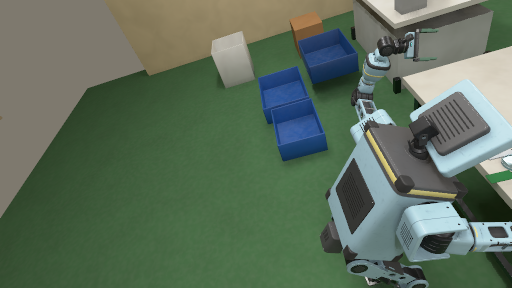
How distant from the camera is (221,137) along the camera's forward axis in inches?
140.18

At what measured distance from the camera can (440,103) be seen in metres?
1.063

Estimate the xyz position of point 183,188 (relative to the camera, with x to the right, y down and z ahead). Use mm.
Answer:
(-741, 455, 3122)

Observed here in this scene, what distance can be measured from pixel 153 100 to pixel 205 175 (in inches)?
85.49

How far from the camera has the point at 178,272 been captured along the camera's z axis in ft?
7.988

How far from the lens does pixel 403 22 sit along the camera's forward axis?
8.777 feet

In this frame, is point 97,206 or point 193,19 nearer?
point 97,206

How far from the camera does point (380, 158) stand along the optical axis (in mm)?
1085

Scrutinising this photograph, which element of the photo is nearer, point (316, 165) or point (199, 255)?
point (199, 255)

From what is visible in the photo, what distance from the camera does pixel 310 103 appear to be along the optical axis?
326.5 cm

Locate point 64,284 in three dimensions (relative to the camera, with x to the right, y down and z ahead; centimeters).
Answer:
(-167.8, 123.1, 267.8)

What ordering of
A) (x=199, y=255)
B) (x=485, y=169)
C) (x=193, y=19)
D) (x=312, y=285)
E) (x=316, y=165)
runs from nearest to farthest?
1. (x=485, y=169)
2. (x=312, y=285)
3. (x=199, y=255)
4. (x=316, y=165)
5. (x=193, y=19)

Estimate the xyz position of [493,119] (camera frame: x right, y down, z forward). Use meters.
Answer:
(0.710, -0.073, 0.913)

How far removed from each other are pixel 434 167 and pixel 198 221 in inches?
83.84

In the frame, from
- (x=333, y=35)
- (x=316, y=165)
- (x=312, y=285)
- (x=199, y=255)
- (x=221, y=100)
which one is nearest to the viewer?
(x=312, y=285)

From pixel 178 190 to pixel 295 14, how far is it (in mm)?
3520

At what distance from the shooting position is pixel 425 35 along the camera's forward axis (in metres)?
2.874

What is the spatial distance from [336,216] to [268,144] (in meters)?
1.925

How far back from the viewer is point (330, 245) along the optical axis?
4.547 feet

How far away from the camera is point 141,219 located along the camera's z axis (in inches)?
117.22

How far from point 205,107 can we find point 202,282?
2421mm

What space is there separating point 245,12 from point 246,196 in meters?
3.366

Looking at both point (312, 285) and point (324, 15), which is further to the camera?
point (324, 15)
